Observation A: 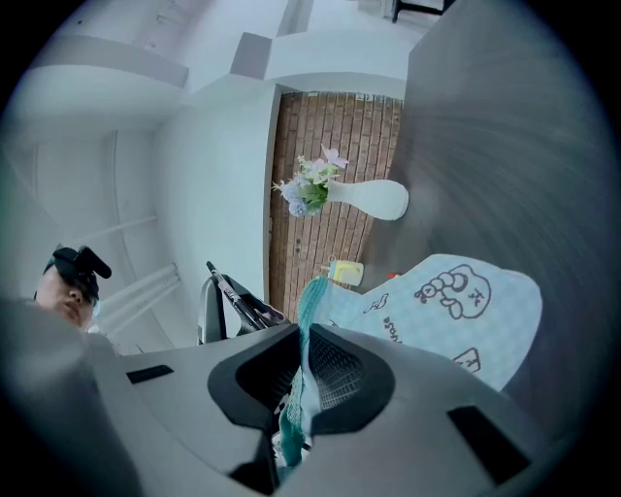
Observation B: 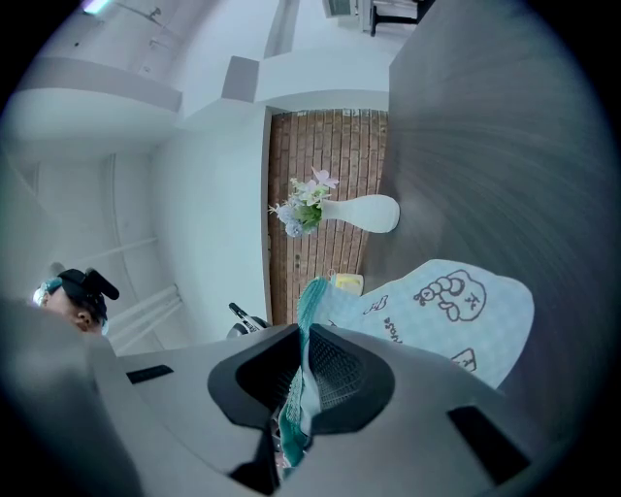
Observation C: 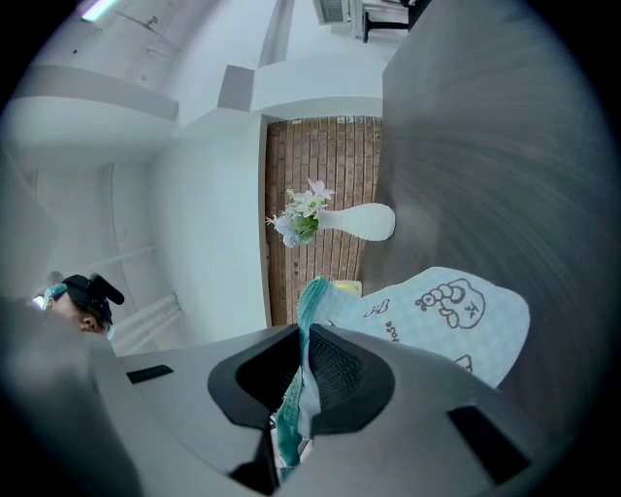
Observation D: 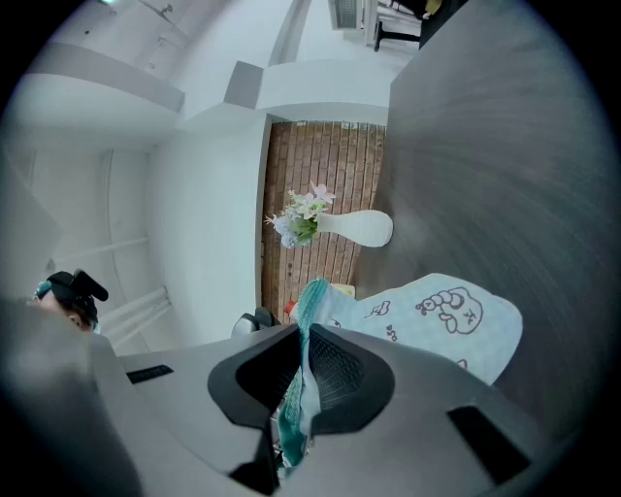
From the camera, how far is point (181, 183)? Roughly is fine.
1.05 metres
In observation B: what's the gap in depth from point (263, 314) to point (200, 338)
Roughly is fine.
0.54 metres
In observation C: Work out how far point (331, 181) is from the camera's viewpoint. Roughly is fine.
0.92 metres
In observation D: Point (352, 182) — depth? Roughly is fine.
0.90 metres
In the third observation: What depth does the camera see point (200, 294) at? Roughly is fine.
1.33 metres
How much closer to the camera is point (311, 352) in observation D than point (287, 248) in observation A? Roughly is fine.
1.06 metres
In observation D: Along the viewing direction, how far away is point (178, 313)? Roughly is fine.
1.47 metres
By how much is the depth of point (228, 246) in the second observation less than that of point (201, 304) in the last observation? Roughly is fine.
0.18 metres
